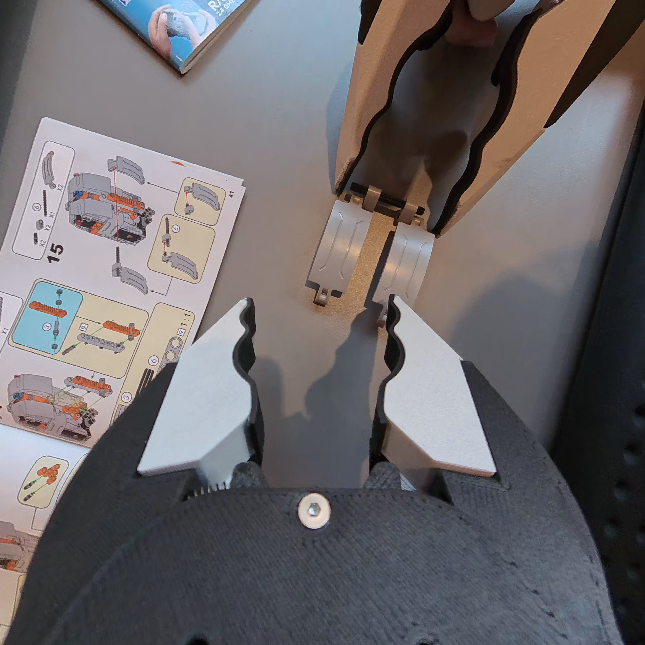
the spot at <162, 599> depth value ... 41 mm.
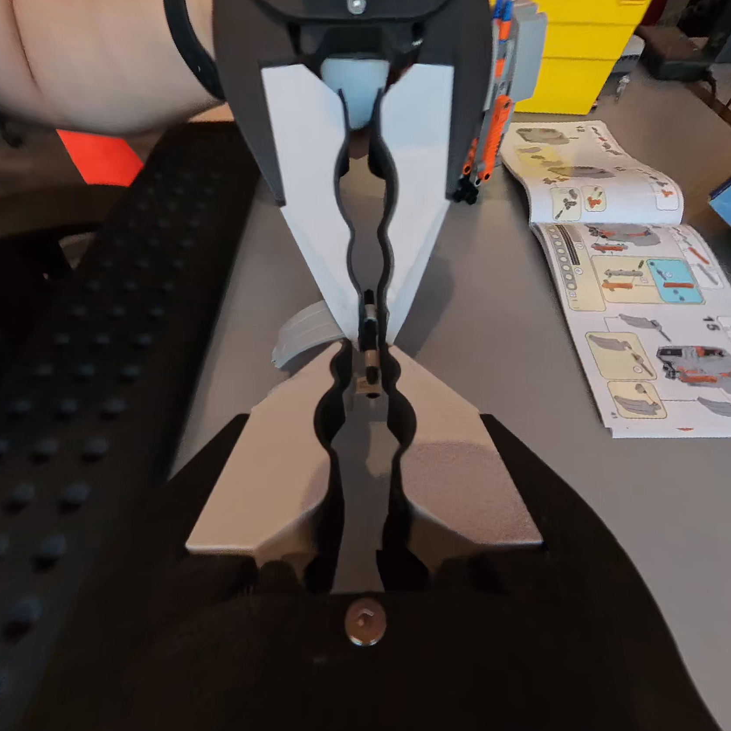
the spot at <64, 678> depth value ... 47 mm.
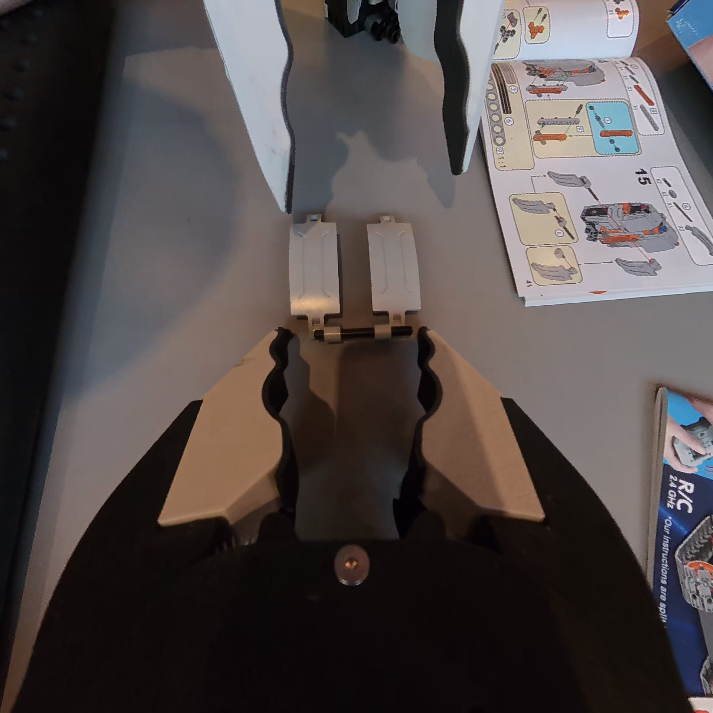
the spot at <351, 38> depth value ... 221 mm.
